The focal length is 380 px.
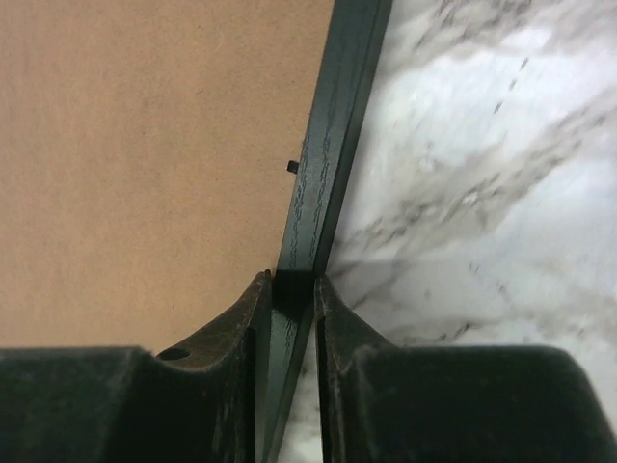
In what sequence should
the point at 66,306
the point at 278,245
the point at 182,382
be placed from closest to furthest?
the point at 182,382
the point at 278,245
the point at 66,306

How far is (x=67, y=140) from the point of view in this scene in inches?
7.54

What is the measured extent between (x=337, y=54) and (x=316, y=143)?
30 millimetres

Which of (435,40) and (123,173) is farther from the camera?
(123,173)

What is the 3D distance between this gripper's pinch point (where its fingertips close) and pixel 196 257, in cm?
5.4

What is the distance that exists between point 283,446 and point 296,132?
0.470ft

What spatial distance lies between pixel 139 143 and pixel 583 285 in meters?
0.185

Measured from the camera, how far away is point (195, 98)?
16.0 centimetres

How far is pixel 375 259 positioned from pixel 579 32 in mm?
94

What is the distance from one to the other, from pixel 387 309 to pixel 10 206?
0.734ft

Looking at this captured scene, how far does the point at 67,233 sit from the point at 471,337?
8.11 inches

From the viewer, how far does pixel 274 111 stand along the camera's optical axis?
0.147 metres

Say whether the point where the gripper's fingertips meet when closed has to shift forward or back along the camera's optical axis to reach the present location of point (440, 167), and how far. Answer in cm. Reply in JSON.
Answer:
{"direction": "back", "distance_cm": 1.9}

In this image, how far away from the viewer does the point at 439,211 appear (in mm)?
132

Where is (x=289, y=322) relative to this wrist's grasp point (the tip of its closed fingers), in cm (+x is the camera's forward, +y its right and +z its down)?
(0.4, -0.3, 1.6)

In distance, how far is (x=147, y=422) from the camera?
0.041 m

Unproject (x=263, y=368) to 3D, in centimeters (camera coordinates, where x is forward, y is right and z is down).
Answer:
(11.0, -1.4, 3.9)

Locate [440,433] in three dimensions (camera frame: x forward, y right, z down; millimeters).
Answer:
(30, 10, 16)

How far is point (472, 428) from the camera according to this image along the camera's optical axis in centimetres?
3.0

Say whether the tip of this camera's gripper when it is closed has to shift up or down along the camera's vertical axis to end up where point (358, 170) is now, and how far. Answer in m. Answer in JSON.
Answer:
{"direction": "up", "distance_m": 0.043}

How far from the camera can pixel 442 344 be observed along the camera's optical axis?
13.9cm

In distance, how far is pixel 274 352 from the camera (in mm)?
159

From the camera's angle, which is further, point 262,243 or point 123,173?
point 123,173

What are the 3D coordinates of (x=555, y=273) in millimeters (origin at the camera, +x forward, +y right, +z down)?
(121, 79, 13)

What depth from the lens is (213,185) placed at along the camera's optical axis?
0.164 metres

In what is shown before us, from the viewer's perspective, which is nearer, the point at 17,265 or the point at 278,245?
the point at 278,245

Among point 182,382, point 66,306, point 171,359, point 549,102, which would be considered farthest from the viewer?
point 66,306
